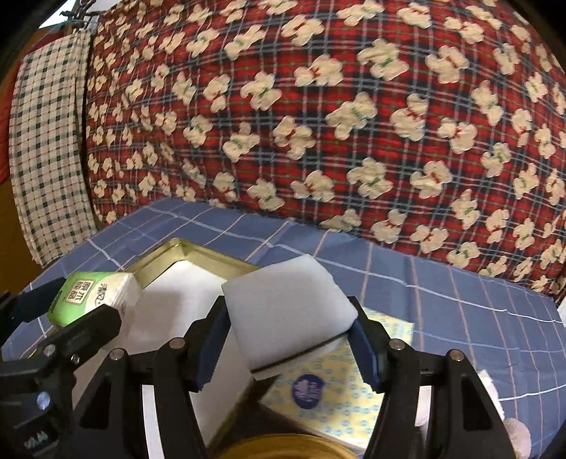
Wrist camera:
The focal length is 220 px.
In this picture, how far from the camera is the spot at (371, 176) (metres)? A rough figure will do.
Roughly 0.34 metres.
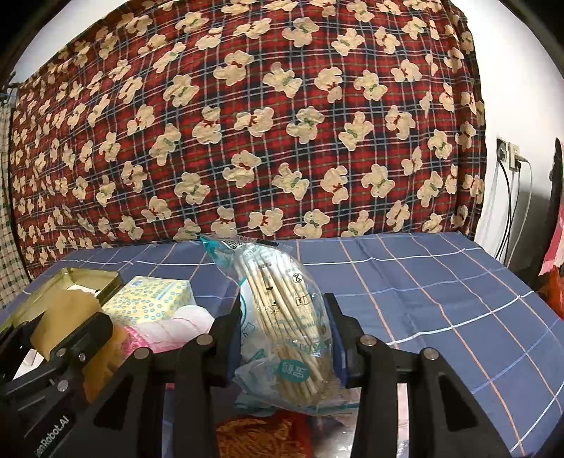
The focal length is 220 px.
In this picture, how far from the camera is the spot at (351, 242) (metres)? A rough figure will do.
Roughly 0.43 metres.
